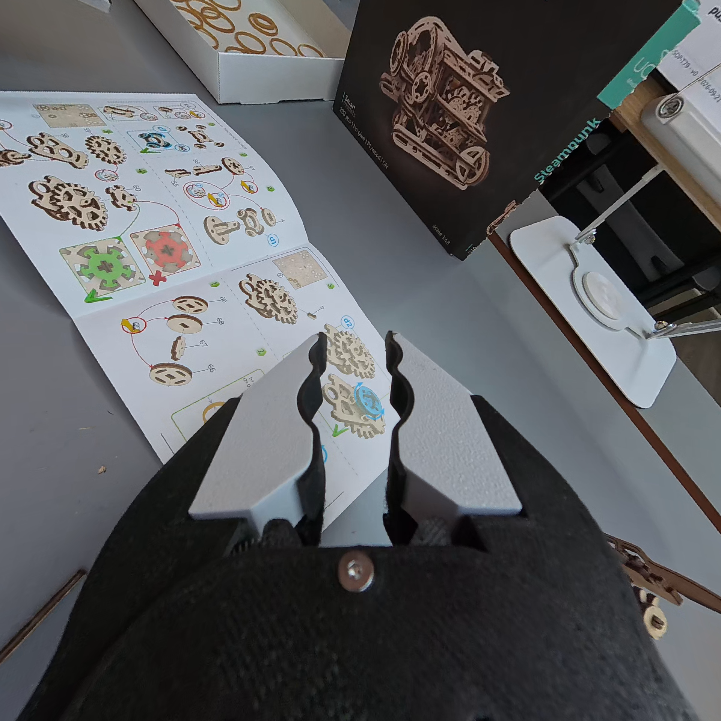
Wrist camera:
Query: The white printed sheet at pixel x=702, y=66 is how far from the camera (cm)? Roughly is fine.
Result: approximately 19 centimetres
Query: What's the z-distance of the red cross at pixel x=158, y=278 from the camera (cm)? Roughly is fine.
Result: approximately 16 centimetres
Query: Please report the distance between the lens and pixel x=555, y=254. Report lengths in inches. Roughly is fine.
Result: approximately 14 inches
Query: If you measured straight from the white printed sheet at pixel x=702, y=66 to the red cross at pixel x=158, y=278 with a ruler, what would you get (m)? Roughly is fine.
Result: approximately 0.36 metres
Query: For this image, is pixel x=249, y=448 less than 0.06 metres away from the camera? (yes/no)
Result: no
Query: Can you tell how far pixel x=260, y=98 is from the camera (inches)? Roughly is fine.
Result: approximately 10 inches
